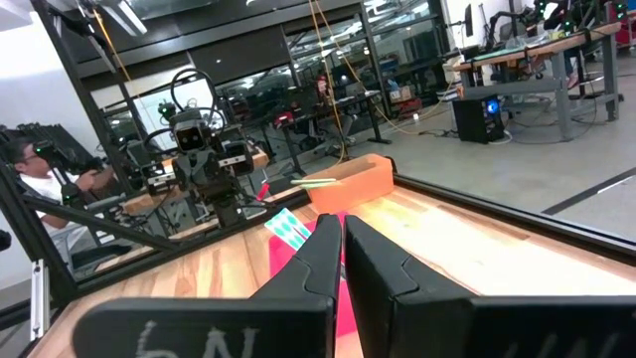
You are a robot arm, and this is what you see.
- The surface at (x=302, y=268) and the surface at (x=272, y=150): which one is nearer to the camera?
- The surface at (x=302, y=268).
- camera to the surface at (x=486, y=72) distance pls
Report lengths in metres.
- ~3.71 m.
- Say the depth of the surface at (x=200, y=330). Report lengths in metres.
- ~0.03 m.
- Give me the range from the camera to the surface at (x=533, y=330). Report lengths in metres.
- ~0.04 m.
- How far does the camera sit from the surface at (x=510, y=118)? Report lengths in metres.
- ~3.61 m.
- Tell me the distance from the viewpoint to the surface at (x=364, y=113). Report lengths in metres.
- ~4.93 m.
